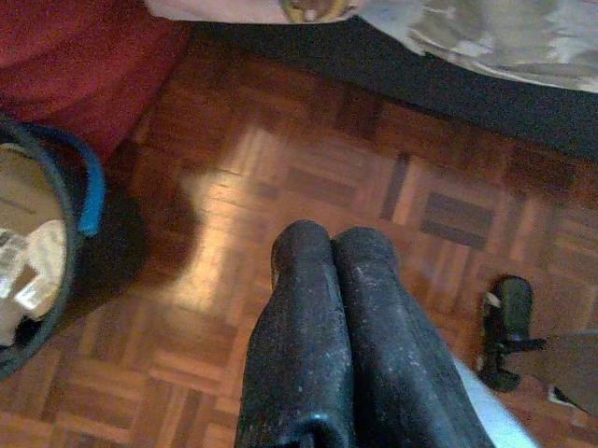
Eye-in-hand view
lens-to-surface at (196, 151) distance = 66.4cm
estimated depth of the surface at (413, 322) = 6.2cm
the surface at (54, 181) camera depth = 37.0cm
the surface at (483, 336) camera distance = 67.3cm
the parquet located at (308, 149) to the surface at (540, 35) depth separation = 29.9cm
closest to lens, the surface at (16, 82) or the surface at (281, 85) = The surface at (16, 82)
